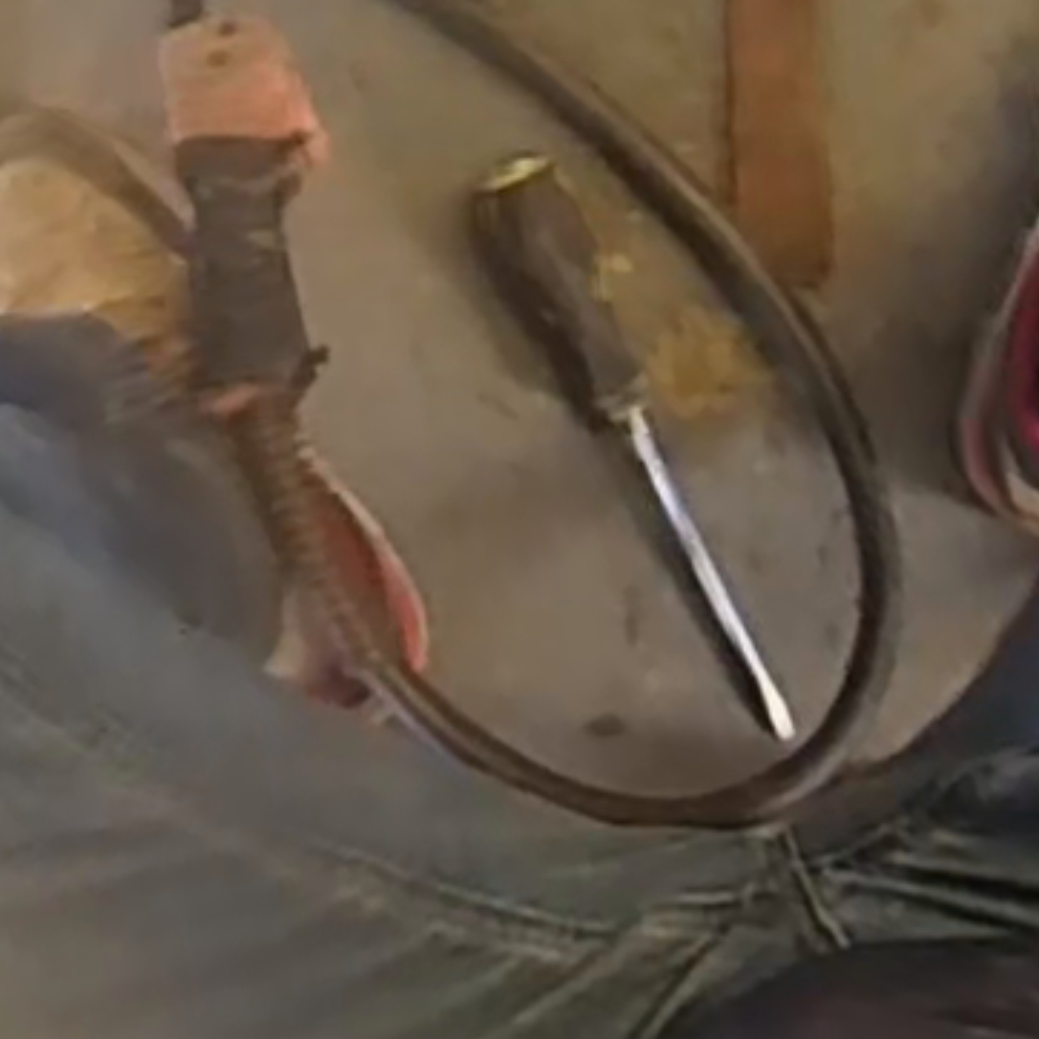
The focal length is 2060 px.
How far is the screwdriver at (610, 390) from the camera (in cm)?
83.8
